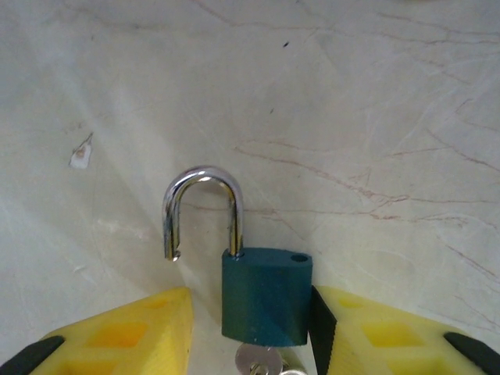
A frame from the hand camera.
Which horizontal and vertical shift centers the end effector on the teal padlock at 266,300? Give it in meters. A rough figure will do.
Answer: 0.00 m to the right and 0.01 m up.
How far does the silver key at 259,362 sit from the gripper fingertips?
[a] 0.03 m
[b] 0.02 m
Answer: b
